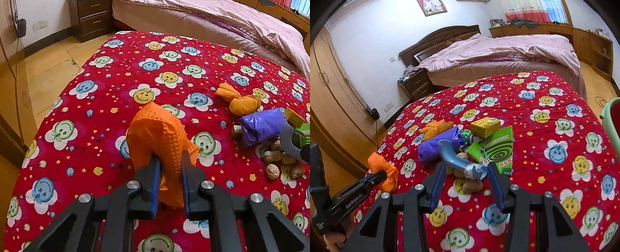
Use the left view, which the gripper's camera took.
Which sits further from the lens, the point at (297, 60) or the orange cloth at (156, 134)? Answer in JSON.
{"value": "point at (297, 60)"}

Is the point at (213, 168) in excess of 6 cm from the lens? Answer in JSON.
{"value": true}

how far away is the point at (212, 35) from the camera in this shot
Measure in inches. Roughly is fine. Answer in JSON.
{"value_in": 32}

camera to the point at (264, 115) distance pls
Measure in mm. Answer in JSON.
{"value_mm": 155}

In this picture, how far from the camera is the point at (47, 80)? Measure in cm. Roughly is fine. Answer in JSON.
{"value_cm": 106}

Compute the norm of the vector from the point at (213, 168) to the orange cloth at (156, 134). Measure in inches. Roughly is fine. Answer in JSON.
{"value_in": 3}

